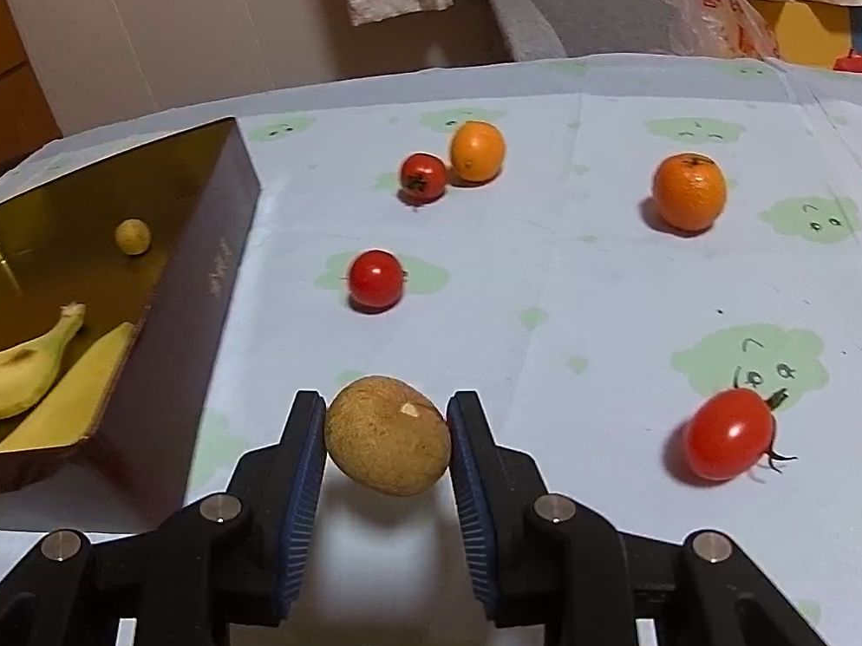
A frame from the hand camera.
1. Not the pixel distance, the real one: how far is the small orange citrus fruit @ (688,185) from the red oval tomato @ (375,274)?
Around 0.155 m.
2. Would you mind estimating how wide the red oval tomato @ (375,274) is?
Around 0.025 m.
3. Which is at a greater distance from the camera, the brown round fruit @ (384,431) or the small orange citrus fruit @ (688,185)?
The small orange citrus fruit.
